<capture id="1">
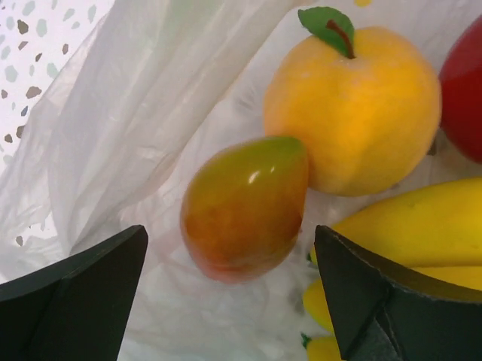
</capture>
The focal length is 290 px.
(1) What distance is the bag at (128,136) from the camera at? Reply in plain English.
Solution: 25.0 centimeters from the camera.
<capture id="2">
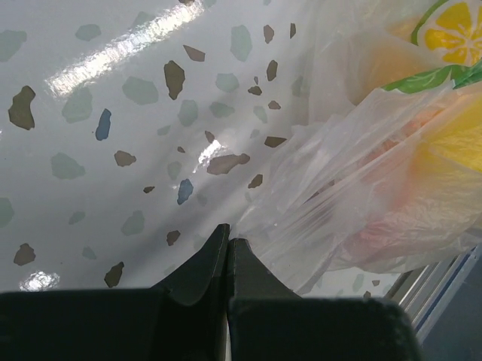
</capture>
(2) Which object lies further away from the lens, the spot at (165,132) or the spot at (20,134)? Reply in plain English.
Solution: The spot at (165,132), I'd say.
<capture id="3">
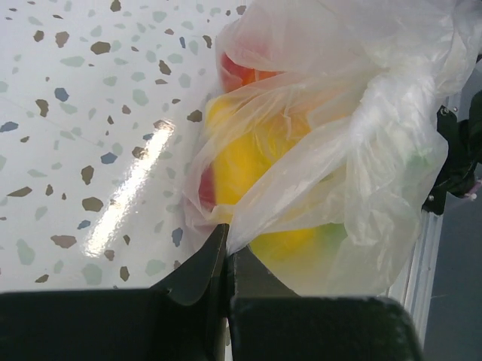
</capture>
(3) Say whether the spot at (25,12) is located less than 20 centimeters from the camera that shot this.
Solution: No
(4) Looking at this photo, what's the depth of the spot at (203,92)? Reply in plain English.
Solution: It's roughly 35.9 centimeters from the lens.
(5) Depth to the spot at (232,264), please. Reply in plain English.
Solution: Looks like 9.5 centimeters.
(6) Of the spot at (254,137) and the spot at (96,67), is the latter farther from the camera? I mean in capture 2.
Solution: No
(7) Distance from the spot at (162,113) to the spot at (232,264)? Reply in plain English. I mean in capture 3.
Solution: That's roughly 27.7 centimeters.
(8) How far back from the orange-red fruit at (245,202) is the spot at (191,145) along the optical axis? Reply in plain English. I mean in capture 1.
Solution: The gap is 11.7 centimeters.
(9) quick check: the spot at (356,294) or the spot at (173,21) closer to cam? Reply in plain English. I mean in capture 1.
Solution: The spot at (356,294), it seems.
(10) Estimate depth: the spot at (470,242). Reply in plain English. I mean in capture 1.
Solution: It's about 11.1 centimeters away.
